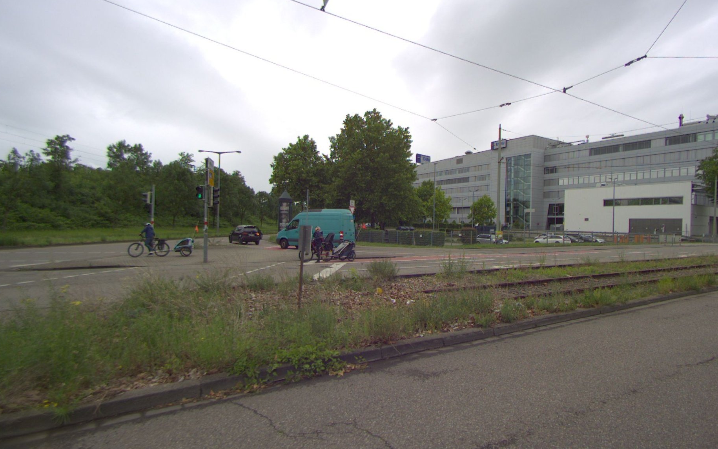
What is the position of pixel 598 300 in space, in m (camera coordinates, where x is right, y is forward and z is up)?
(4.54, 7.21, -1.38)

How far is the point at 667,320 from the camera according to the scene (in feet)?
21.1

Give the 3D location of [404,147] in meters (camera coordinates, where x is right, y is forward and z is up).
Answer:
(6.35, 53.38, 10.19)

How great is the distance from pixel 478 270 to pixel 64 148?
180ft

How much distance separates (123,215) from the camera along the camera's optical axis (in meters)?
57.2

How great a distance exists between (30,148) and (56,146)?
44.8 feet

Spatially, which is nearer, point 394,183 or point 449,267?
point 449,267

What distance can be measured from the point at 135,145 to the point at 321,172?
3300 cm

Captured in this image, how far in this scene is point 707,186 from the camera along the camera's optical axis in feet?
216

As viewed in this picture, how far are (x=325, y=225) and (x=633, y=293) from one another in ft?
65.4

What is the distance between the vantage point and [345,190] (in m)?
46.0

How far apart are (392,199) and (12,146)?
37179 millimetres

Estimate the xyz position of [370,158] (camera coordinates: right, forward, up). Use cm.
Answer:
(138, 4654, 760)

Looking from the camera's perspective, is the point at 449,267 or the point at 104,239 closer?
the point at 449,267

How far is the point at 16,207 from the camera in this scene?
41.8 metres

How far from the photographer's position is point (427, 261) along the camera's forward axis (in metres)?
16.8

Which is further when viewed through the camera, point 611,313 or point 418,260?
point 418,260

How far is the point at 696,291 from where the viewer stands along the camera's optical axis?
31.2ft

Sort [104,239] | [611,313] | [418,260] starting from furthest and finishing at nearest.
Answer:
1. [104,239]
2. [418,260]
3. [611,313]

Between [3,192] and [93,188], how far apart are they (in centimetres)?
1413

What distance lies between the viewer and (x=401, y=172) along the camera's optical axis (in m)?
43.4

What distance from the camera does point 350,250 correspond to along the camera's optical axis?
1819cm

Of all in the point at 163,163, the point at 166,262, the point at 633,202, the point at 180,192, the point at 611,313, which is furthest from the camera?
the point at 633,202
